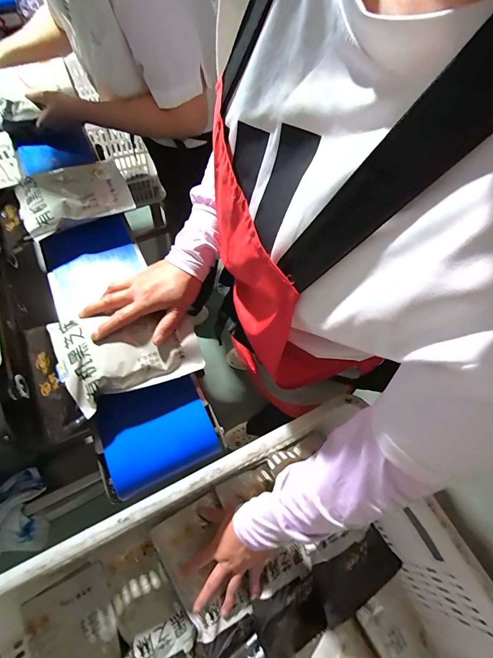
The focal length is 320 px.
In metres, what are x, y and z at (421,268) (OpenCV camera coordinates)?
(0.085, -0.029, 0.155)

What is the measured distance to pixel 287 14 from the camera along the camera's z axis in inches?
7.11

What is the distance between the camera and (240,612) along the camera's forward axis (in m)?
0.47

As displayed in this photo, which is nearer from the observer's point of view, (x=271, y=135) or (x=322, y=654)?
(x=271, y=135)

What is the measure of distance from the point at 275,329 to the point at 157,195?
42.78 inches

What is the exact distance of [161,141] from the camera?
68.7cm

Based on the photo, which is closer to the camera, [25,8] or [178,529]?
[178,529]

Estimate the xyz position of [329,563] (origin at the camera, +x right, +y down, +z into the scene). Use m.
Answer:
(0.129, 0.363, 0.492)

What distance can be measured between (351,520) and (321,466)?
5.6cm

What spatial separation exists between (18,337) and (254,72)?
1.369ft

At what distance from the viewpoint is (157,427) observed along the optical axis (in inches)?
16.48

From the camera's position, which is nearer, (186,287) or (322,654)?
(186,287)

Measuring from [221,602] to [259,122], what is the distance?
0.60m

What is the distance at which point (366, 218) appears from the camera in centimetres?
17.0

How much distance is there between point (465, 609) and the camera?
0.44 metres

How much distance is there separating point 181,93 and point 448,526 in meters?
0.79

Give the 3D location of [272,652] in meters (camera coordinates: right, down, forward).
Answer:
(0.038, 0.462, 0.453)

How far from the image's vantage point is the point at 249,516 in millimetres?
426

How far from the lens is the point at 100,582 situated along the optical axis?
47.8 centimetres

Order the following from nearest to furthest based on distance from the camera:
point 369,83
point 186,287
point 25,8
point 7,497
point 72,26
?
point 369,83, point 186,287, point 7,497, point 72,26, point 25,8

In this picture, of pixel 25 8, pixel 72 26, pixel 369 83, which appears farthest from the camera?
pixel 25 8

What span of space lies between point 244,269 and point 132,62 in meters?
0.52

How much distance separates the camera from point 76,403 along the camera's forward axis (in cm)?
38.4
